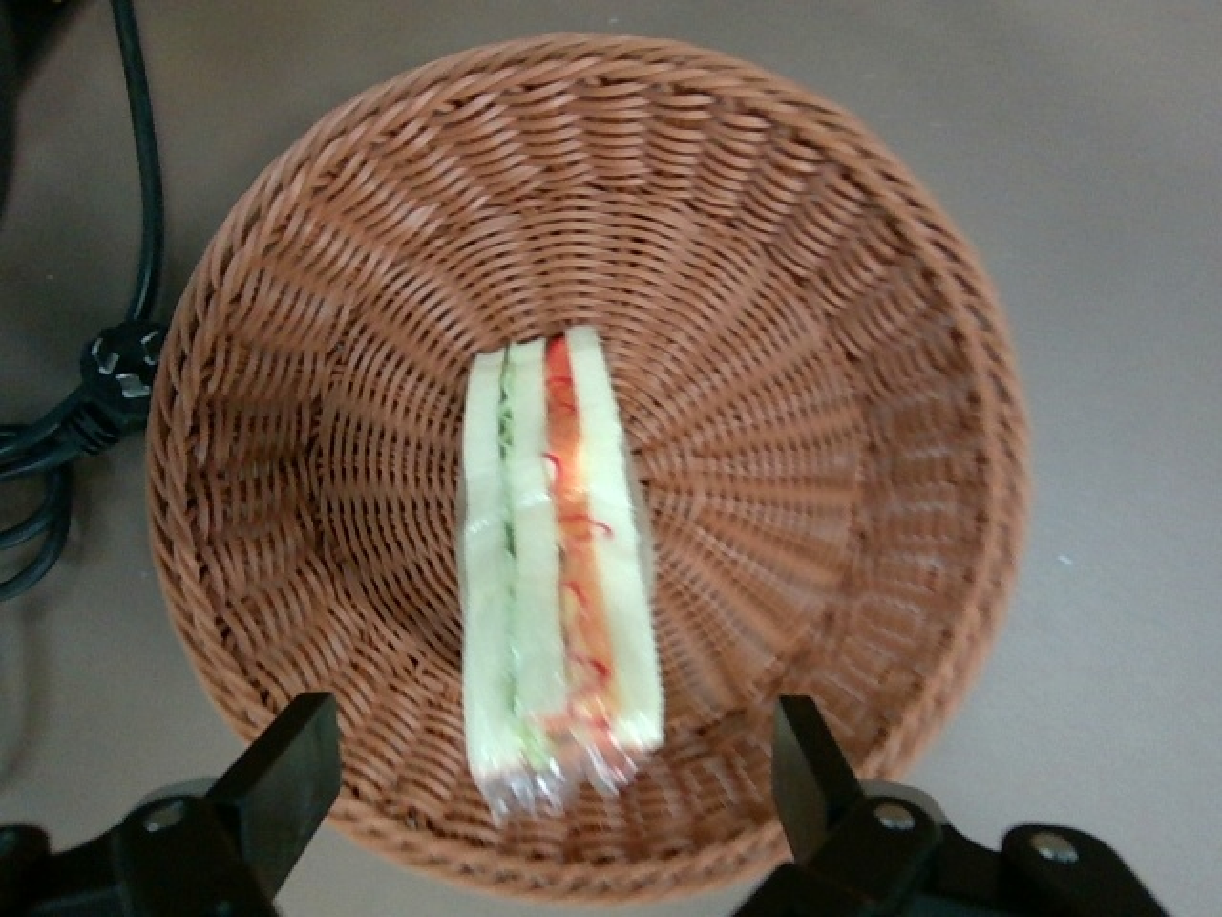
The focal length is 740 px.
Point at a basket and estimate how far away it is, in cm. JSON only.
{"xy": [862, 346], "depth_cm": 27.8}
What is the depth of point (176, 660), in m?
0.30
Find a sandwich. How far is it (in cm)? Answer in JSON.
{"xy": [562, 575], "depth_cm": 20.3}
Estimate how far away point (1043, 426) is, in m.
0.31
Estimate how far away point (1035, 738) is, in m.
0.32
